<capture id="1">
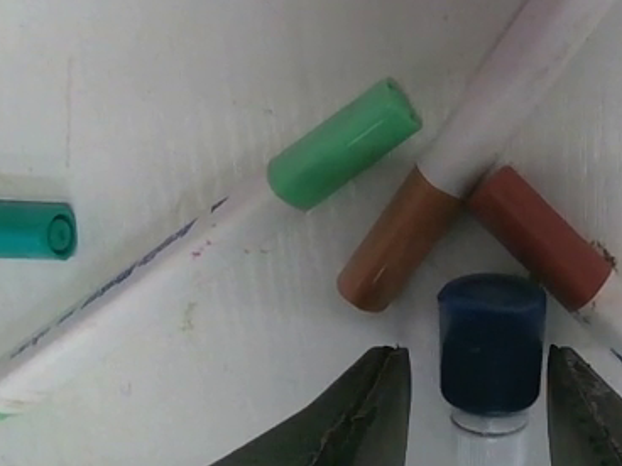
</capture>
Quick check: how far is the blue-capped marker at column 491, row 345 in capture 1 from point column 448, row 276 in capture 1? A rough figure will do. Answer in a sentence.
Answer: A straight line from the blue-capped marker at column 491, row 345 in capture 1 to point column 448, row 276 in capture 1 would be 27 mm long.
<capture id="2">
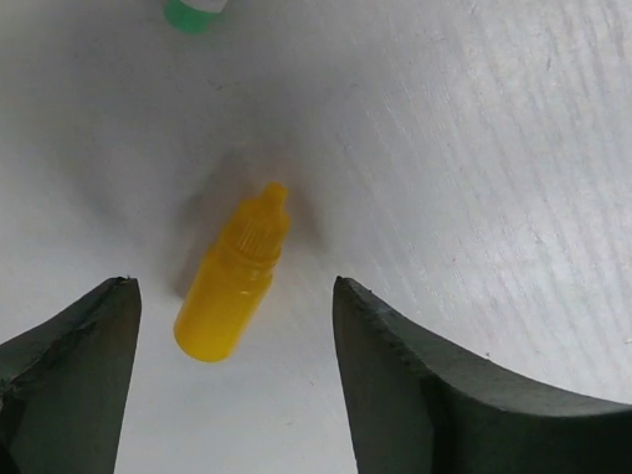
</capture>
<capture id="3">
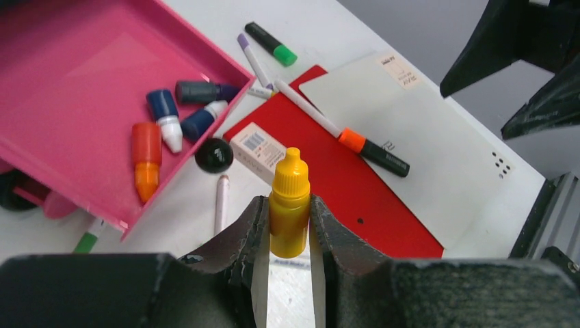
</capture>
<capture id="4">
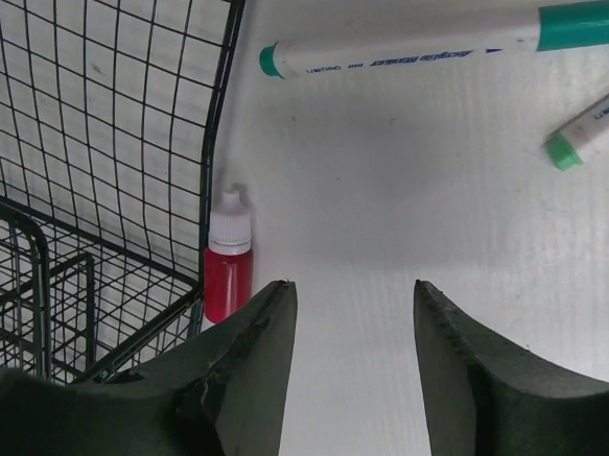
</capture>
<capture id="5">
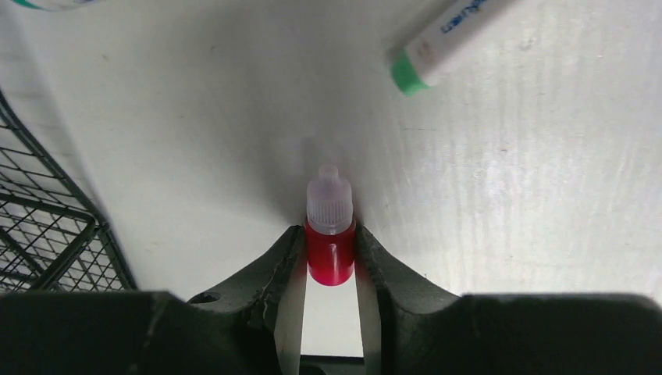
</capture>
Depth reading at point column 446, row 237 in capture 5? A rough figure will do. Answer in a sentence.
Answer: The range from the camera to point column 446, row 237 in capture 5 is 142 mm.
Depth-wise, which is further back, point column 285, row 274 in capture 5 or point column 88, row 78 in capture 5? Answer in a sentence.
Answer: Comparing point column 88, row 78 in capture 5 and point column 285, row 274 in capture 5, the more distant object is point column 88, row 78 in capture 5.
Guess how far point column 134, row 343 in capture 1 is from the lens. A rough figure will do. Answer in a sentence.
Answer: Point column 134, row 343 in capture 1 has a depth from the camera of 180 mm.
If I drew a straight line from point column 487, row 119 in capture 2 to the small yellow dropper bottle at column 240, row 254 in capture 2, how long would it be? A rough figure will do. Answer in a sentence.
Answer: Point column 487, row 119 in capture 2 and the small yellow dropper bottle at column 240, row 254 in capture 2 are 69 mm apart.
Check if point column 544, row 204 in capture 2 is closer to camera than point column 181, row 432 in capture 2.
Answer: Yep
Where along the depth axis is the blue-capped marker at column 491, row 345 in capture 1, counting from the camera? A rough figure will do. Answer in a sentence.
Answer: The camera sees the blue-capped marker at column 491, row 345 in capture 1 at a depth of 129 mm.
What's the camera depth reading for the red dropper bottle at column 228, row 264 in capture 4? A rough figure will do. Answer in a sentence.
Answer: From the look of it, the red dropper bottle at column 228, row 264 in capture 4 is 193 mm from the camera.
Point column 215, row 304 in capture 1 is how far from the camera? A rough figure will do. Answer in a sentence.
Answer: The z-distance from the camera to point column 215, row 304 in capture 1 is 172 mm.
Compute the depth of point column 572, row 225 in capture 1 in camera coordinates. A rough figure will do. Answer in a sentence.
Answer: The range from the camera to point column 572, row 225 in capture 1 is 142 mm.
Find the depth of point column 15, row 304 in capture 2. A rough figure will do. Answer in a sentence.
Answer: From the look of it, point column 15, row 304 in capture 2 is 179 mm from the camera.
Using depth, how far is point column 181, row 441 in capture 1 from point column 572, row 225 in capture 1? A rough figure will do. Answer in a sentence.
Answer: A straight line from point column 181, row 441 in capture 1 to point column 572, row 225 in capture 1 would be 104 mm long.
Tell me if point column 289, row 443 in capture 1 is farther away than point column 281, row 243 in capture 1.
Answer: Nope
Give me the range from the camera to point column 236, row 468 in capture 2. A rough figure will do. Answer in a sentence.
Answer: Point column 236, row 468 in capture 2 lies at roughly 229 mm from the camera.
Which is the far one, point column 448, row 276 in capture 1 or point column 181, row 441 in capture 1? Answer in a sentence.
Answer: Comparing point column 181, row 441 in capture 1 and point column 448, row 276 in capture 1, the more distant object is point column 181, row 441 in capture 1.
